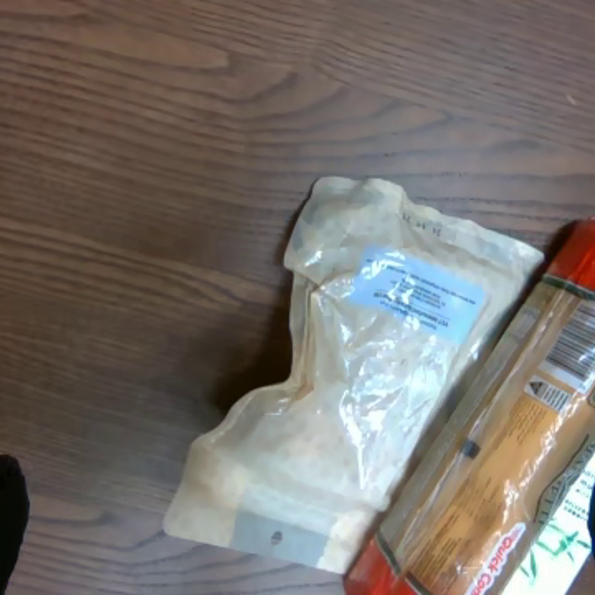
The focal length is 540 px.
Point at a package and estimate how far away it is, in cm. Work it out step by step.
Position in the image: (409, 278)
Edges: (272, 554), (433, 210)
Apparent size = √((433 − 272)² + (554 − 210)²) = 380 px
True size ≈ 21.8 cm
Depth = focal length × true size ÷ apparent size = 540 × 21.8 ÷ 380 = 31.0 cm
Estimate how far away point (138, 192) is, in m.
0.31
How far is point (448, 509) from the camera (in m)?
0.29
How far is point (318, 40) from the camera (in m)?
0.30
